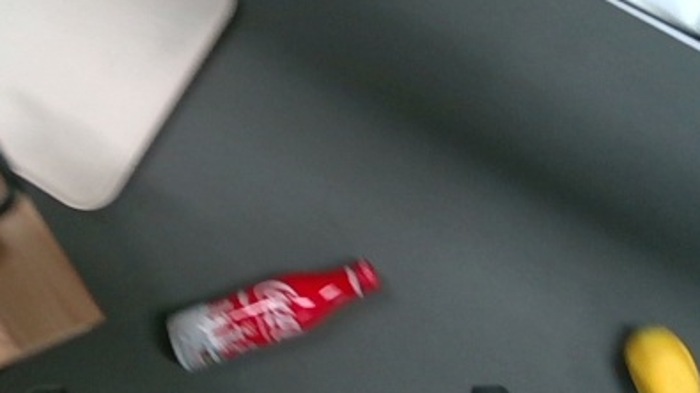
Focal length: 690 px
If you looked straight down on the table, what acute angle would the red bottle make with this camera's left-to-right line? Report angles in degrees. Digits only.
20

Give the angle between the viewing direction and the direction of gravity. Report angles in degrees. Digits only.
4

